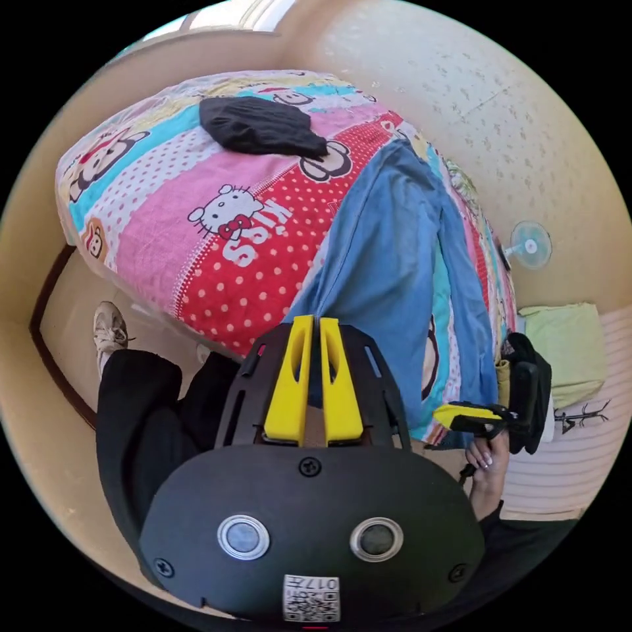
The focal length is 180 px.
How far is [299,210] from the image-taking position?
0.909 ft

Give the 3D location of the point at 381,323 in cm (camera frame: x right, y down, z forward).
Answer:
(9.6, 0.1, 27.7)

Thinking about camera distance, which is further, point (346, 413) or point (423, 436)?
point (423, 436)

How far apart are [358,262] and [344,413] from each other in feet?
0.76

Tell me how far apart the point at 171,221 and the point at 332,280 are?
0.25 meters

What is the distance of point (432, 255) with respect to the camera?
0.36m

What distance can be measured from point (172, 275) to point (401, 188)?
54.0 centimetres

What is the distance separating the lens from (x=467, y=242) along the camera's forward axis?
0.63 meters

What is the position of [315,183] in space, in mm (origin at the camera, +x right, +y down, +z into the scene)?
(-7, -276, 308)

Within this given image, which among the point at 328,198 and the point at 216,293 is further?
the point at 328,198

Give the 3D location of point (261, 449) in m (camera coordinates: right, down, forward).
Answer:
(-0.019, 0.041, 0.051)

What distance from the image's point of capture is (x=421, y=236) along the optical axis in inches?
14.32

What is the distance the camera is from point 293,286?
9.75 inches

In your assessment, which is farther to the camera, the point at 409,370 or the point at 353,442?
the point at 409,370

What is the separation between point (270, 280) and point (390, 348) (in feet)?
0.66

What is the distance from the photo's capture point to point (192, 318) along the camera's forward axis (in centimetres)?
22.1

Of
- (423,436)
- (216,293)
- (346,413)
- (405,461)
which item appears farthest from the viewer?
(423,436)

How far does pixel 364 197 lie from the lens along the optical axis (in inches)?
12.37

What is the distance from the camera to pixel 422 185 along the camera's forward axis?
45.6 centimetres

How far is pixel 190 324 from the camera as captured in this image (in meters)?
0.23

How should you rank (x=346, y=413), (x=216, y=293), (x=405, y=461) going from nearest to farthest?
(x=405, y=461) → (x=346, y=413) → (x=216, y=293)

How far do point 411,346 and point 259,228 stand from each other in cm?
30.0

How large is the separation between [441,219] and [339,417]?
2.137 ft
